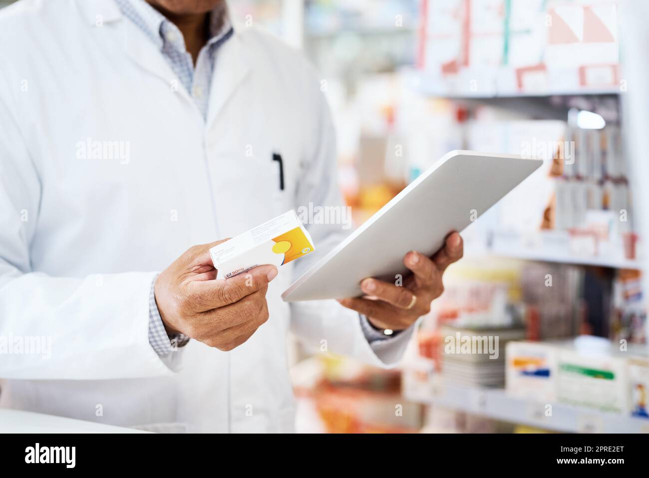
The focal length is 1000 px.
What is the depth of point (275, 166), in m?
1.21
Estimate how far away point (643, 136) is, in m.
0.66
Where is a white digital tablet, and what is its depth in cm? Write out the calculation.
Pixel: (414, 223)
Opposite edges: (285, 300), (540, 160)
Apparent size = √((540 − 285)² + (300 − 160)²) = 291 px
True size ≈ 28.1 cm
Distance from the camera = focal length × true size / apparent size = 1000 × 28.1 / 291 = 96.6 cm
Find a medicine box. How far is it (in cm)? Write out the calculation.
Pixel: (263, 246)
Opposite edges: (213, 262), (307, 231)
Apparent size = √((307 − 213)² + (262 − 231)²) = 99 px
True size ≈ 8.2 cm
Distance from the camera = focal length × true size / apparent size = 1000 × 8.2 / 99 = 82.8 cm
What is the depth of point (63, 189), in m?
1.04
